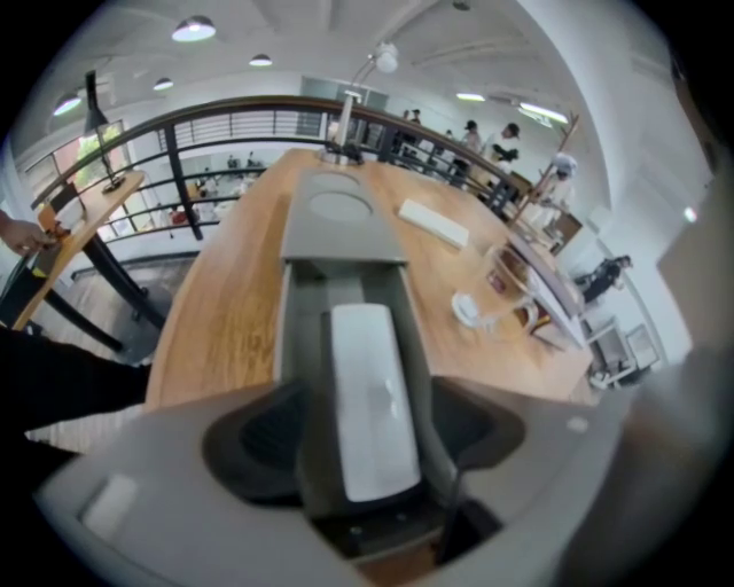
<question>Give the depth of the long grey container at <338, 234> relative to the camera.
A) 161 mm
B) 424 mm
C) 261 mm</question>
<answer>A</answer>
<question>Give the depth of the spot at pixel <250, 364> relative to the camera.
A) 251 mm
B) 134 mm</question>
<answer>B</answer>
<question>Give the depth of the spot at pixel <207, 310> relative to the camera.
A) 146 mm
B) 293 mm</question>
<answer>A</answer>
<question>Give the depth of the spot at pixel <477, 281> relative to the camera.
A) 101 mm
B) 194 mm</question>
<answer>B</answer>
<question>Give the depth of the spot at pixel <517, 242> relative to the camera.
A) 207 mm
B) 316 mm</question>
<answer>B</answer>
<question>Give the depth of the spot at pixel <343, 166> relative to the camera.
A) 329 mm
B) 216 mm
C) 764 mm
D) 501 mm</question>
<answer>D</answer>
